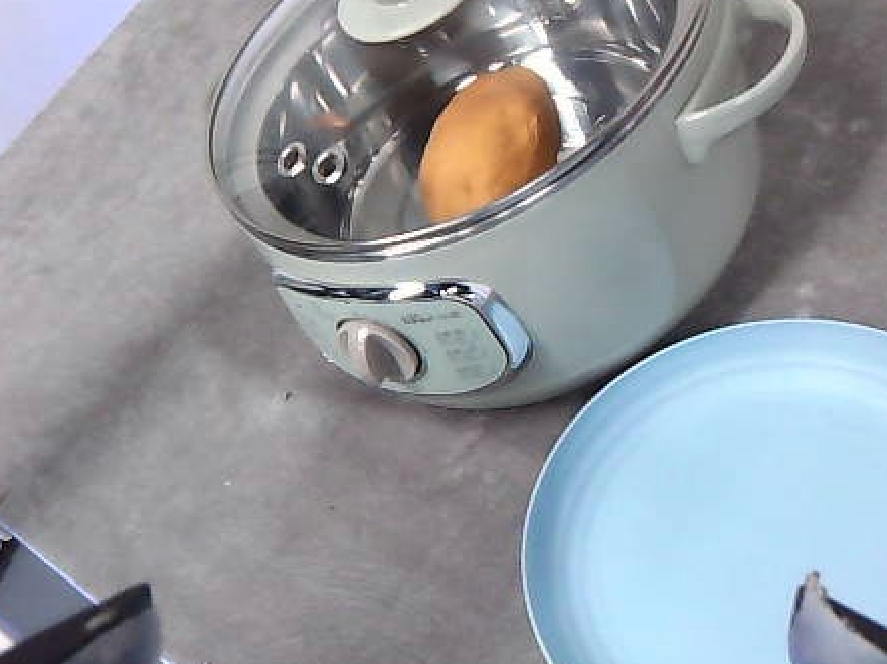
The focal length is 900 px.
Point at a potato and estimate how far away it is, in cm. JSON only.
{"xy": [495, 135], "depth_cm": 41.3}
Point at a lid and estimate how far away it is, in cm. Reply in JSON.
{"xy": [326, 113], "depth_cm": 46.4}
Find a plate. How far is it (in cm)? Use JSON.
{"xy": [765, 455], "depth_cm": 39.2}
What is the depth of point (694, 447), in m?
0.405
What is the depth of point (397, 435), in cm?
48.0
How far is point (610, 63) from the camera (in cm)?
45.0
